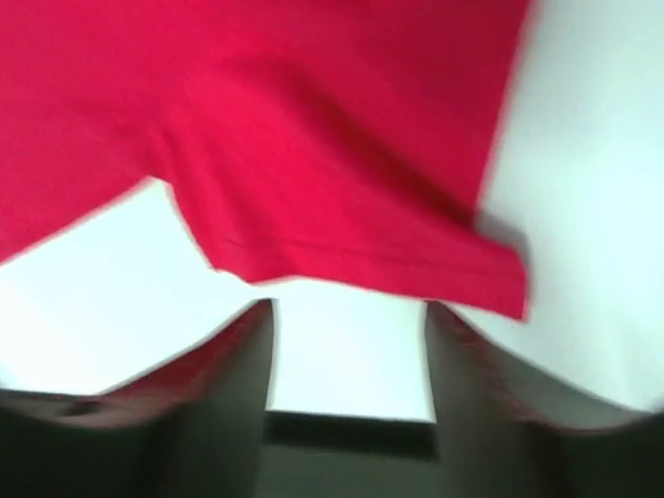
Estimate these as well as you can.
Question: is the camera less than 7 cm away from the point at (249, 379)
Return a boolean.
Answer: false

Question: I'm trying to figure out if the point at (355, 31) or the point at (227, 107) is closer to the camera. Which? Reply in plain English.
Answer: The point at (355, 31) is closer to the camera.

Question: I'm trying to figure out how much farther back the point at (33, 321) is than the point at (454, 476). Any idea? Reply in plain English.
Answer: Approximately 40.5 cm.

